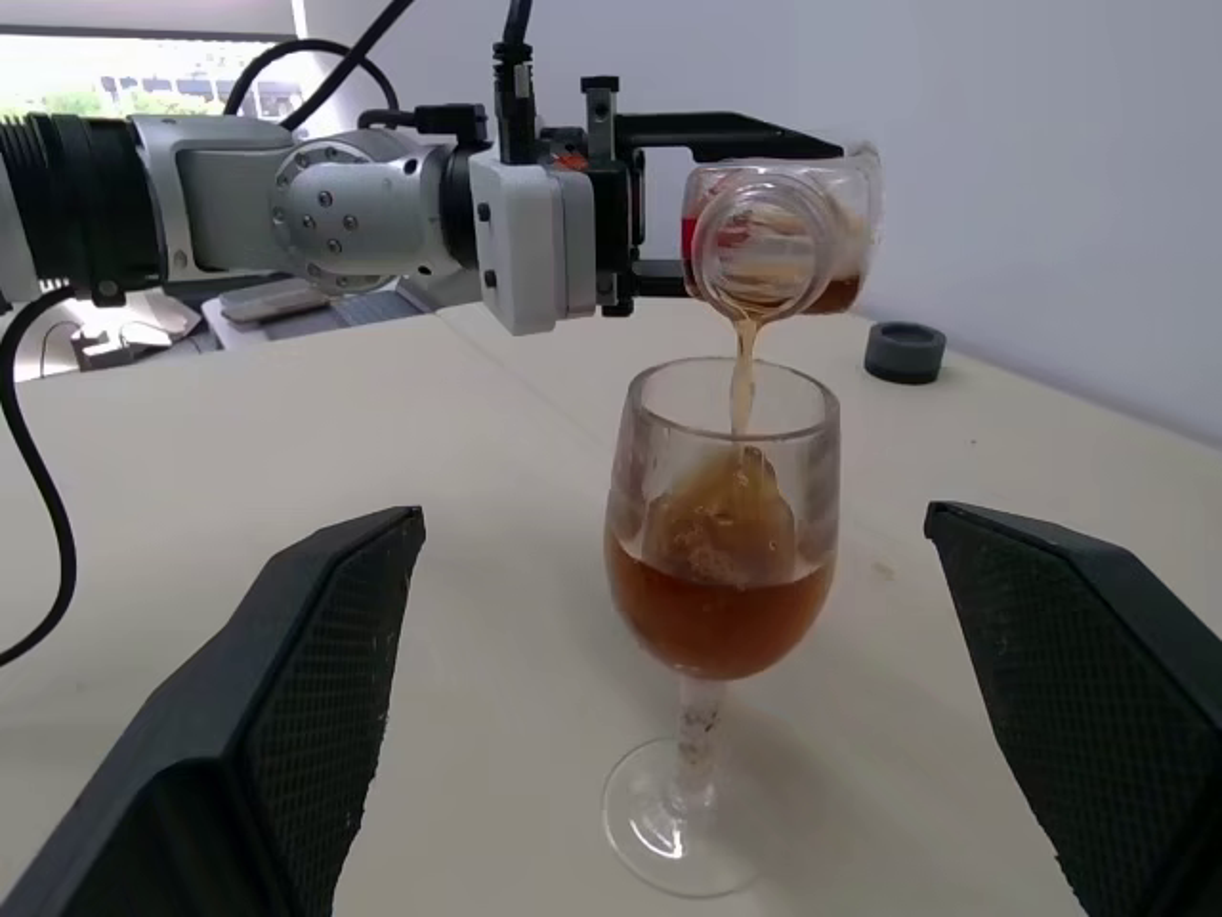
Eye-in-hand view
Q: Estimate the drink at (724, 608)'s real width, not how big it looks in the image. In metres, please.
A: The breadth of the drink at (724, 608) is about 0.055 m.
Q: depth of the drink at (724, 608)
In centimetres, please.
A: Relative to the camera, the drink at (724, 608) sits at a depth of 19.8 cm.
